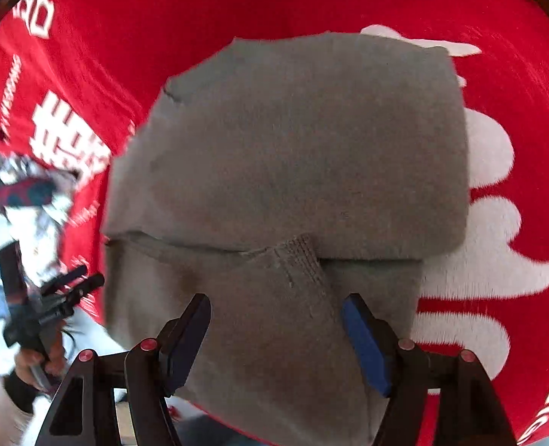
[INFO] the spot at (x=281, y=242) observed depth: 0.150 m
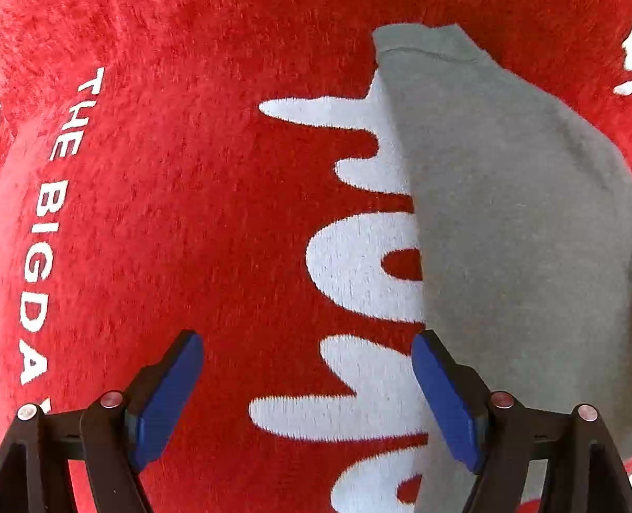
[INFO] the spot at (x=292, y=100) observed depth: 0.208 m
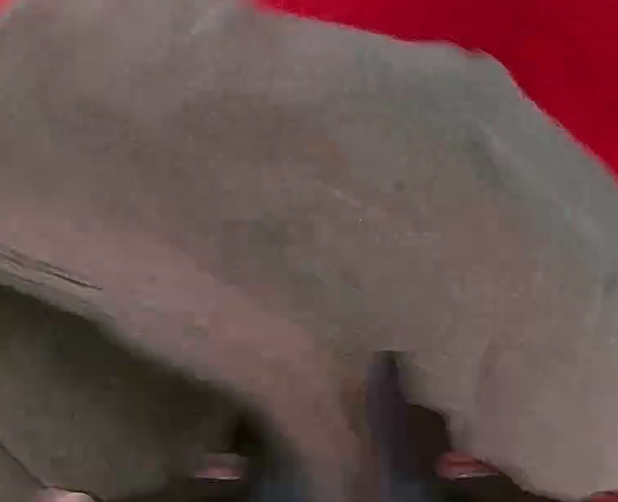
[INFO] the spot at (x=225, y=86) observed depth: 0.141 m
